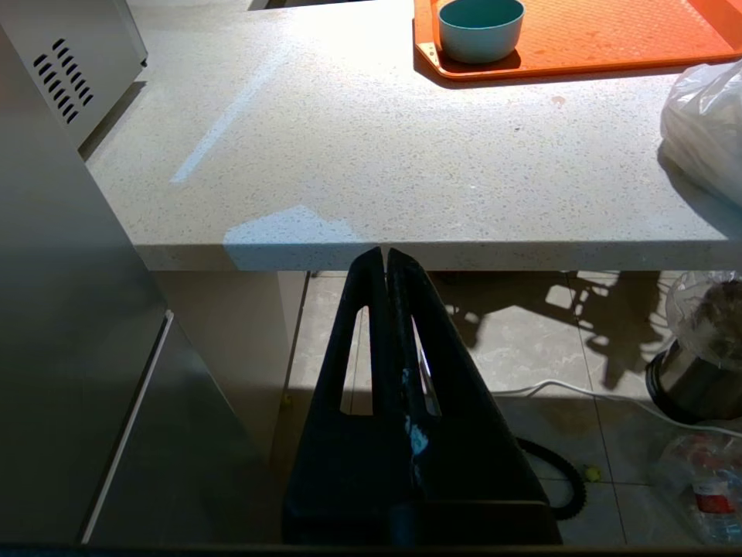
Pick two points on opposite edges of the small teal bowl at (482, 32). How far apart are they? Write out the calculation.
True size ~ 9.9 cm
Edge pixels: (440, 32), (519, 32)
Size in pixels = 519 - 440 = 79 px
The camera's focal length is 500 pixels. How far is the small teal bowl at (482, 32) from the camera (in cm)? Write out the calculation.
Distance = focal length * true size / size in pixels = 500 * 9.9 / 79 = 62.7 cm
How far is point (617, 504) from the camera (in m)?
1.02
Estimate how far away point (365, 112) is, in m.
0.62
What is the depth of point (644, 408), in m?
1.14
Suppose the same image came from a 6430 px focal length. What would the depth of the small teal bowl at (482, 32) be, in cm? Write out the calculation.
Distance = focal length * true size / size in pixels = 6430 * 9.9 / 79 = 805.8 cm
